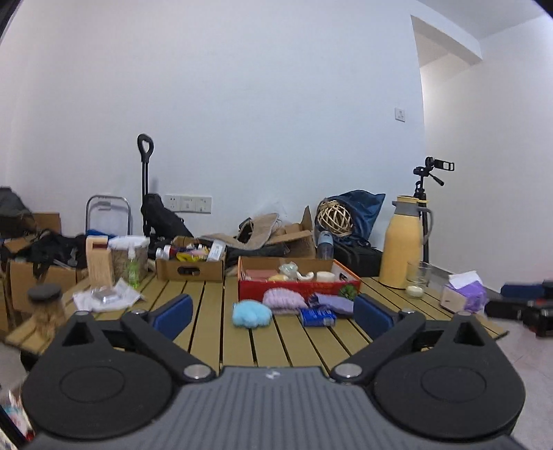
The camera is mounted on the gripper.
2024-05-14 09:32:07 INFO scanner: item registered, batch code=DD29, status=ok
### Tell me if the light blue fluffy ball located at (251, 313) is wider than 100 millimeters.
No.

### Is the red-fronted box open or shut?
The box is open at the top.

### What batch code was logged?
Batch code DD29

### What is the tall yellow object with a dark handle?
It looks like a thermos jug.

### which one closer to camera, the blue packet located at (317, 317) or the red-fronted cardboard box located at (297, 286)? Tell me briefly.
The blue packet is the nearer one.

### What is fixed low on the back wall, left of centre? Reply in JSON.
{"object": "power outlets"}

